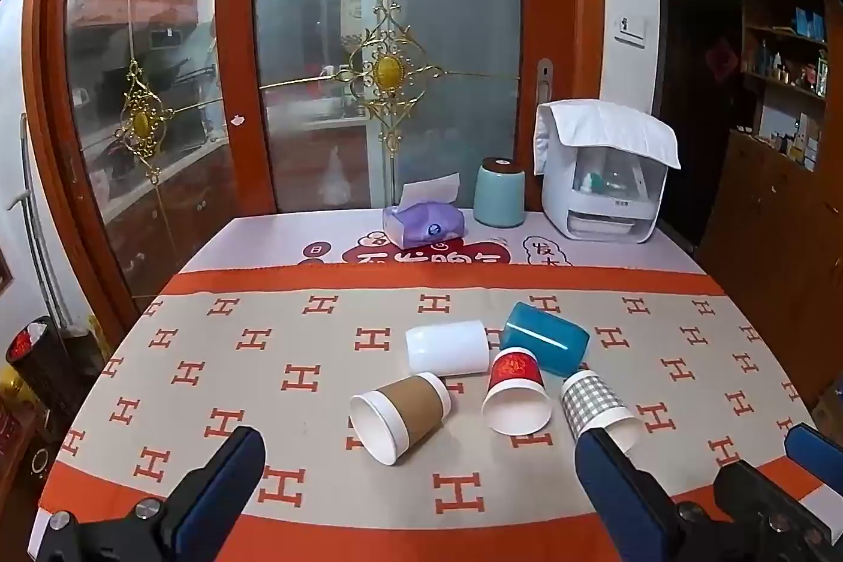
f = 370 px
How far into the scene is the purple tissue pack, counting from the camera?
0.670 meters

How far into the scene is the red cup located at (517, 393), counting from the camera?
0.348 meters

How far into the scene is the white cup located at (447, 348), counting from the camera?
0.411 meters

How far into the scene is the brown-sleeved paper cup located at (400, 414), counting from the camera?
0.327 meters

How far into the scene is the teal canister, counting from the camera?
0.711 meters

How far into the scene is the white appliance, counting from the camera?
0.646 meters

